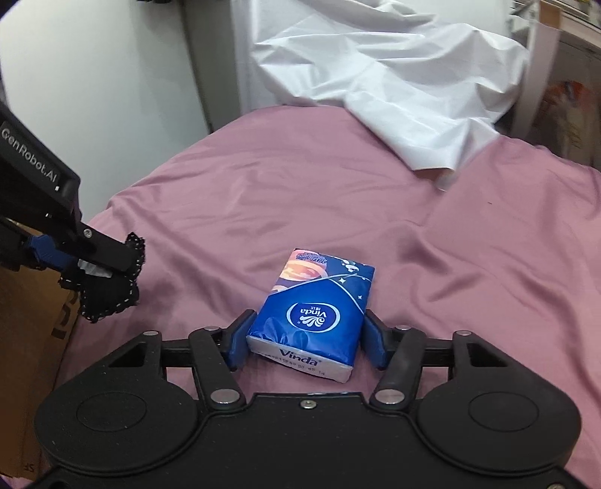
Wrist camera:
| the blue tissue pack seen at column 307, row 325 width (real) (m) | 0.044 |
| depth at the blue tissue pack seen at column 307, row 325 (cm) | 11.4 |
